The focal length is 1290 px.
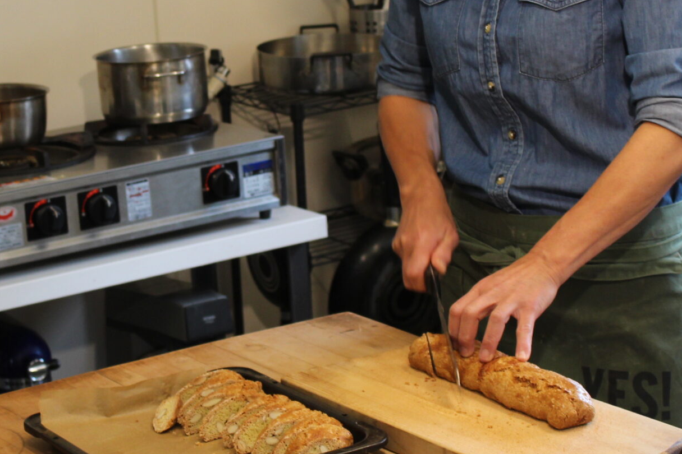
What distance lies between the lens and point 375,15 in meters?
3.41

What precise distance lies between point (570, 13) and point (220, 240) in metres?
1.24

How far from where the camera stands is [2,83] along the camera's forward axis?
295 cm

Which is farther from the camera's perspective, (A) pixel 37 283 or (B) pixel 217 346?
(A) pixel 37 283

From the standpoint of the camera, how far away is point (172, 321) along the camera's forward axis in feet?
9.14

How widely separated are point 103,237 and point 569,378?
1208 millimetres

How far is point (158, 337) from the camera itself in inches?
112

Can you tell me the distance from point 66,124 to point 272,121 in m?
0.58

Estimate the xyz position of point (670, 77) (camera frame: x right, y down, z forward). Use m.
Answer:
(0.38, -0.17, 1.53)

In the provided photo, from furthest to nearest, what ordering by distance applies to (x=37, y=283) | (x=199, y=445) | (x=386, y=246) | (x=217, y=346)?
(x=386, y=246) → (x=37, y=283) → (x=217, y=346) → (x=199, y=445)

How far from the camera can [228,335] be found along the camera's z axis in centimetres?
297

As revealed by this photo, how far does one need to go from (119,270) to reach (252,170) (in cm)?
38

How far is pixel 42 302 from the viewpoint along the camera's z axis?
2.88m

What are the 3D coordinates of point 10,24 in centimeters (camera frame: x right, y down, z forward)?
(-79, -49, 304)

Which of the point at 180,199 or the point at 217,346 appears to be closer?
the point at 217,346

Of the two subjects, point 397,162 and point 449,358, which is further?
point 397,162

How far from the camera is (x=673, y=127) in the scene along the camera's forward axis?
1516 mm

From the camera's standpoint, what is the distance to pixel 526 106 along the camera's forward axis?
1.69 metres

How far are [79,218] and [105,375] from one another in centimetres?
97

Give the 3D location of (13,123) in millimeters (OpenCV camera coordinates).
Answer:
(-662, -209, 2565)

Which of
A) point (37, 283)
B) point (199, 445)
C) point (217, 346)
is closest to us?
point (199, 445)

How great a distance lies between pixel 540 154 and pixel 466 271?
0.74 ft

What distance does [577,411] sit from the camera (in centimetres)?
137
